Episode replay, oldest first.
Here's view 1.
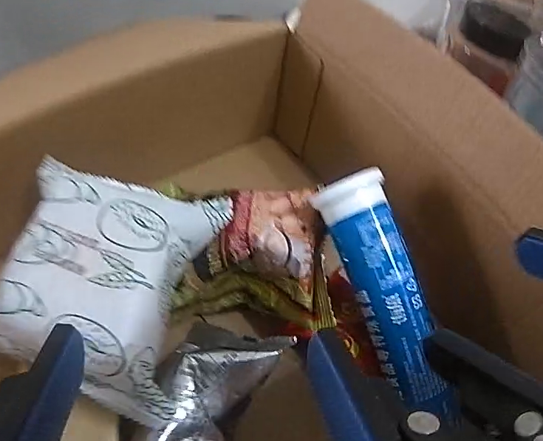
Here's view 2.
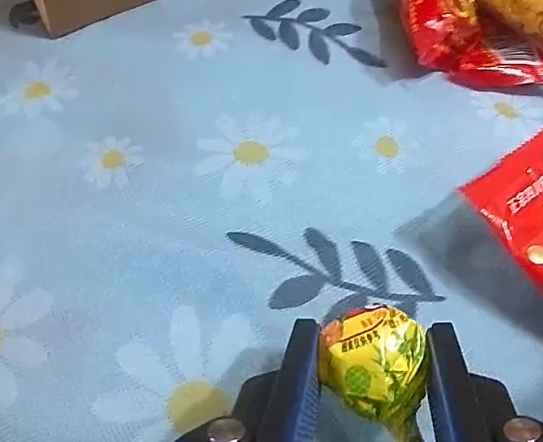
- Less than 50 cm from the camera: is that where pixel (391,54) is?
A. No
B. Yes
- B
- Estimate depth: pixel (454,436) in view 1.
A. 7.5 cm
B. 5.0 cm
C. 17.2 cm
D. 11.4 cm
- A
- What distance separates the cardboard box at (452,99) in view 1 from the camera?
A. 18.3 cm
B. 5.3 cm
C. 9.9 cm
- A
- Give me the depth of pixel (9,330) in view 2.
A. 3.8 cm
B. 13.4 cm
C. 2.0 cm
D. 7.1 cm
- B
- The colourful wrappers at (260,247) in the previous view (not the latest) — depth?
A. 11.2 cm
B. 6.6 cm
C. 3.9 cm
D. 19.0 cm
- D
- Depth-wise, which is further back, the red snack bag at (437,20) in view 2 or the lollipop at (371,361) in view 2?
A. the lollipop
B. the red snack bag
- B
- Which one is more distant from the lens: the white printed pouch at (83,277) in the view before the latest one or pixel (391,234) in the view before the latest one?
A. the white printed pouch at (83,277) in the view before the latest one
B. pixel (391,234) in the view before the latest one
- B
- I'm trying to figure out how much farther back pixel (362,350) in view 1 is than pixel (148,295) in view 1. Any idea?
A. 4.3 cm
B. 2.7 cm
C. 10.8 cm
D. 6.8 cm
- A
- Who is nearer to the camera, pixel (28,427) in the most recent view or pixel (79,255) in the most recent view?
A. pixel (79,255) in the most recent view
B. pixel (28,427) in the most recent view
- B
